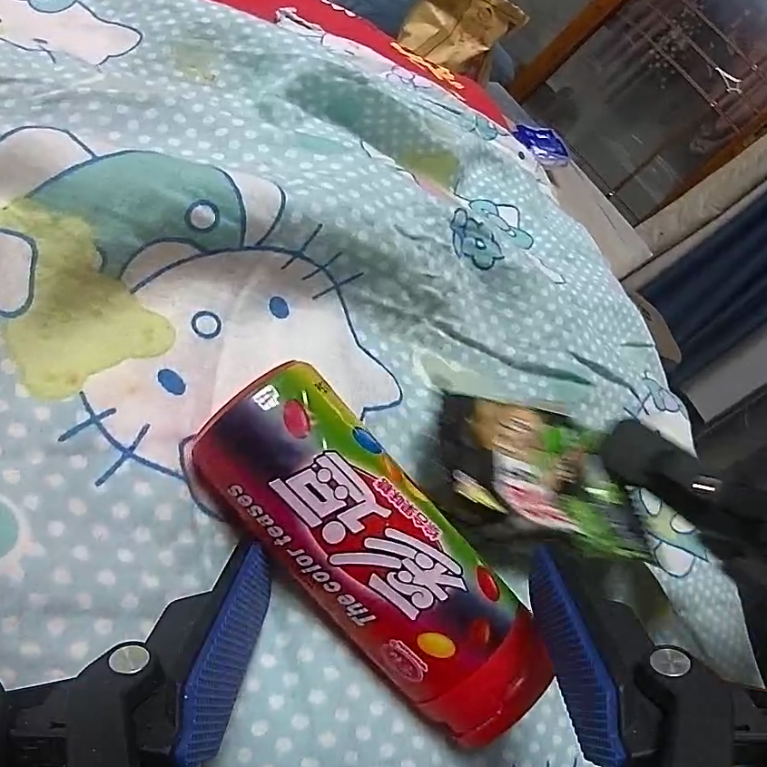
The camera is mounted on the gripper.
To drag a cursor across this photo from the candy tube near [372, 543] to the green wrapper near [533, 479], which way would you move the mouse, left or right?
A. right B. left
A.
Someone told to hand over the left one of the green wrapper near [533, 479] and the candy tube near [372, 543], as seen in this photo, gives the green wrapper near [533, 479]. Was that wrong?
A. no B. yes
B.
